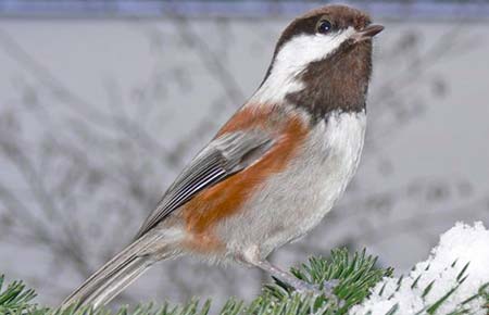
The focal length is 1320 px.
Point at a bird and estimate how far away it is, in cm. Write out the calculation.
Pixel: (264, 161)
Endpoints: (97, 306), (381, 26)
Size in the image = sqrt((381 - 97)**2 + (306 - 26)**2) = 399 px
Real size ~ 11.4 cm
Distance = focal length * real size / size in the image = 1320 * 11.4 / 399 = 37.7 cm
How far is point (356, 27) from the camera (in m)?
0.38
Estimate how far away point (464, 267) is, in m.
0.29
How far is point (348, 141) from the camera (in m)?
0.37
